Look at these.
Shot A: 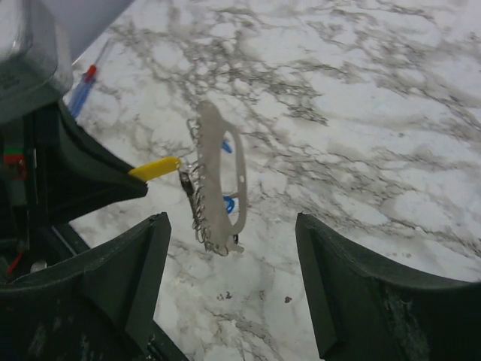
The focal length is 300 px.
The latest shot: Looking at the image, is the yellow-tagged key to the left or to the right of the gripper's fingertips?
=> left
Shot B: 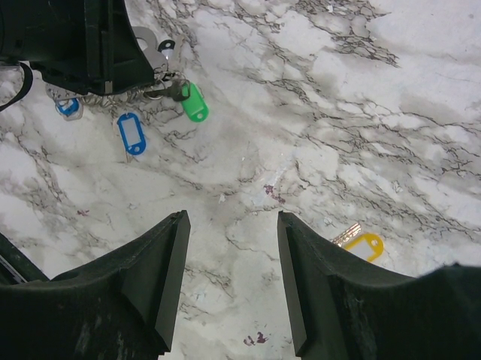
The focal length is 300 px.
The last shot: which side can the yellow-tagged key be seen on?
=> right
